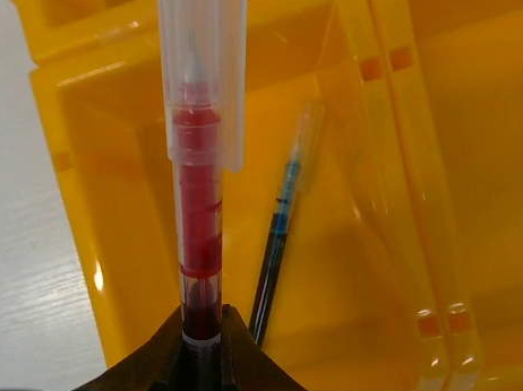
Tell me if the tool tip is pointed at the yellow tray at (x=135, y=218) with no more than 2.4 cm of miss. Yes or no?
no

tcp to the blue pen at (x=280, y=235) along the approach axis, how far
approx. 7.1 cm

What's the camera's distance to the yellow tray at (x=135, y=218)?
approx. 20.0 cm

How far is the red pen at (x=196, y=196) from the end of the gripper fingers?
approx. 7.1 cm

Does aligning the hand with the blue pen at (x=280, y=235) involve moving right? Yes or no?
yes

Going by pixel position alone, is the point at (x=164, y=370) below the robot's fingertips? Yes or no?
yes

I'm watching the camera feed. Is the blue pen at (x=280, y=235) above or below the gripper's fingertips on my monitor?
above

